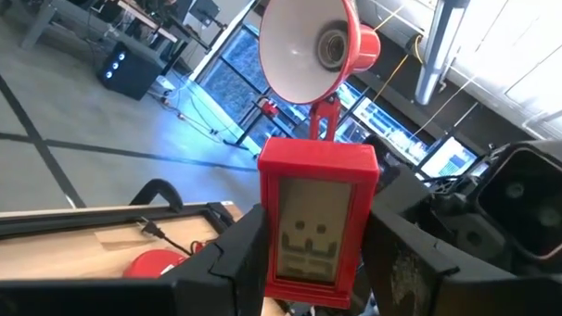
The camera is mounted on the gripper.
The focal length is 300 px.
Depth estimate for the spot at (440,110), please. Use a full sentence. The estimated depth of the spot at (440,110) from the camera is 378 centimetres.
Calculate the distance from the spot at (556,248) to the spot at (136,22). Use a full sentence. The straight-line distance between the spot at (556,248) and the spot at (136,22) is 463 centimetres.
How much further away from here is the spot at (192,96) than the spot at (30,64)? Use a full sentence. The distance from the camera to the spot at (192,96) exceeds that to the spot at (30,64) by 246 centimetres.
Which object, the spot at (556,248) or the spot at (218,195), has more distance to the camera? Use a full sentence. Seen from the camera, of the spot at (556,248) and the spot at (218,195) the further one is the spot at (218,195).
